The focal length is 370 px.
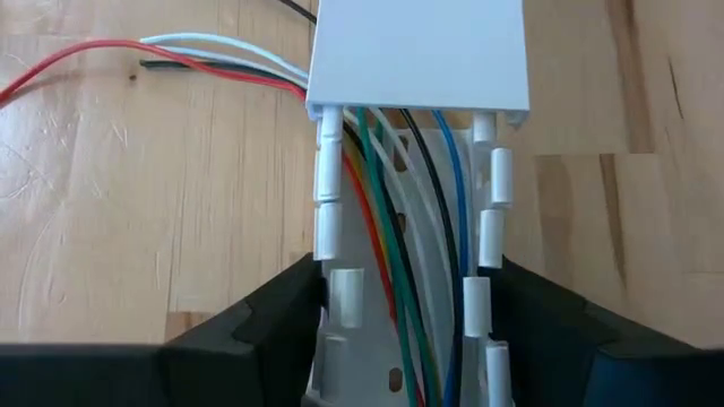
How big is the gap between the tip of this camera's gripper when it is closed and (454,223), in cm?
2.5

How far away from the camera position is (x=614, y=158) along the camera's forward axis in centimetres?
12.8

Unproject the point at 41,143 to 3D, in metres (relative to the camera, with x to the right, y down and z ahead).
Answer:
(-0.127, -0.025, 0.142)

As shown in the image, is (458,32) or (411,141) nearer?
(458,32)

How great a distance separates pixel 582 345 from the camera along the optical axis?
0.061 meters

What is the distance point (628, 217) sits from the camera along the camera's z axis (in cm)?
12.4

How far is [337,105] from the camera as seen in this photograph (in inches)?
3.40

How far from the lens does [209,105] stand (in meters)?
0.141

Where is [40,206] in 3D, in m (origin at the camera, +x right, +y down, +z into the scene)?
(-0.123, 0.000, 0.137)

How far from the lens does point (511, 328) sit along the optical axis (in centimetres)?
8.5

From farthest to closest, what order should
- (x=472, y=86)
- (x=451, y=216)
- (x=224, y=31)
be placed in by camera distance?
(x=224, y=31) → (x=451, y=216) → (x=472, y=86)

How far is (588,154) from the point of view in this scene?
12.9 centimetres

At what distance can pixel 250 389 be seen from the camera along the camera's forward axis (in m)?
0.057

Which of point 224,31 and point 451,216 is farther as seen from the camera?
point 224,31

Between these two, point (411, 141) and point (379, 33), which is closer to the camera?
point (379, 33)

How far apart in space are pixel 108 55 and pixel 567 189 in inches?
7.30

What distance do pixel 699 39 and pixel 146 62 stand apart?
212 mm

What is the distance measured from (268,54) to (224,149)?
0.133ft

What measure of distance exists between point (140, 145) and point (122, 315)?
6.3cm

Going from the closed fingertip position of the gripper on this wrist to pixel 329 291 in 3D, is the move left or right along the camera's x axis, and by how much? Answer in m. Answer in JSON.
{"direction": "left", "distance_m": 0.019}

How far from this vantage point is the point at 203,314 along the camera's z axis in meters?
0.125

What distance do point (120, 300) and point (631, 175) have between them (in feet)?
0.606

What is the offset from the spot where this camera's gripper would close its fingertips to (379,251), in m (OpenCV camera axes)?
(-0.006, -0.005, 0.005)

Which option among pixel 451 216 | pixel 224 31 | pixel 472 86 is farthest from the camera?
pixel 224 31

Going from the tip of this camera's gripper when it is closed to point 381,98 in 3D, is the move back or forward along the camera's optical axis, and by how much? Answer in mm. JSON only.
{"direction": "back", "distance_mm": 25}

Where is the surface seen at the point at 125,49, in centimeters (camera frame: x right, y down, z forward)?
(-9.8, -6.5, 14.8)
